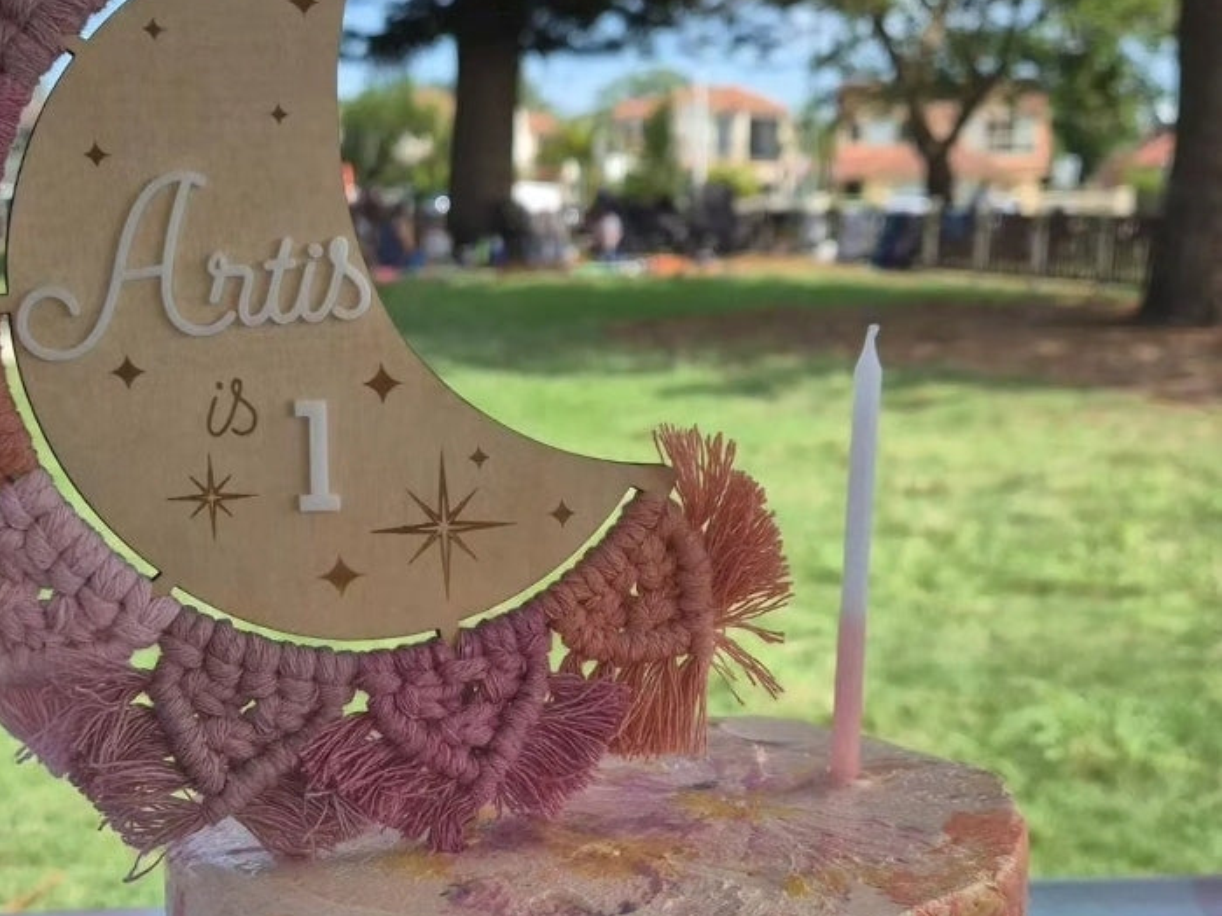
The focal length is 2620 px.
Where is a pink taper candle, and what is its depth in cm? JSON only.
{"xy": [855, 569], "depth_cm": 46.6}
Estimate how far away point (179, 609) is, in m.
0.444
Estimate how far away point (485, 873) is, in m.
0.447
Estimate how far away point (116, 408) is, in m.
0.442
